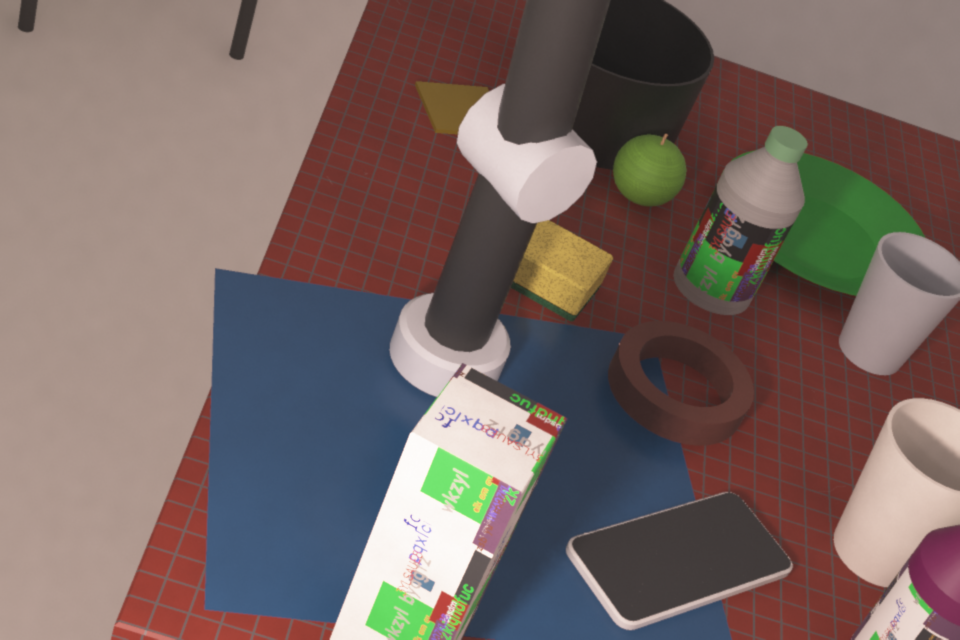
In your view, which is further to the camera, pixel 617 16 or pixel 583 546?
pixel 617 16

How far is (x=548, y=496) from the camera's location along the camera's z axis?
1114mm

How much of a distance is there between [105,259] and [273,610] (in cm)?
161.1

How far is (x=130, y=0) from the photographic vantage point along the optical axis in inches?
119.79

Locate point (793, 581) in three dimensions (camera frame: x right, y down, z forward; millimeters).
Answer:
(218, 182, 1125)

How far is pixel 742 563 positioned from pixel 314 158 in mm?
483

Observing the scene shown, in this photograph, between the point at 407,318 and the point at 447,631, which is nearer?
the point at 447,631

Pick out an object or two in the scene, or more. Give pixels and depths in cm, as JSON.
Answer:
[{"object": "phone", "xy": [677, 559], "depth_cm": 109.5}, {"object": "box", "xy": [449, 512], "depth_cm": 85.4}]

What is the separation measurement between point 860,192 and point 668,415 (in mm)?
437

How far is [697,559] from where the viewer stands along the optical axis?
110.0 centimetres

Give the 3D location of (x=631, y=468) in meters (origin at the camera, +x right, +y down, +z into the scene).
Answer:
(0.109, 0.106, 1.160)

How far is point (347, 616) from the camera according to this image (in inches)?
36.62

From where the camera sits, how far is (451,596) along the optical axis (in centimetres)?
88.7

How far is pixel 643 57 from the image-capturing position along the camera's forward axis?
1535 mm

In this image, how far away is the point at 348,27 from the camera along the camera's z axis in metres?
3.202

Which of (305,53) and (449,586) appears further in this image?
(305,53)

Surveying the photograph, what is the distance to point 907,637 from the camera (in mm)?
1019

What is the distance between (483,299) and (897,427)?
0.305 meters
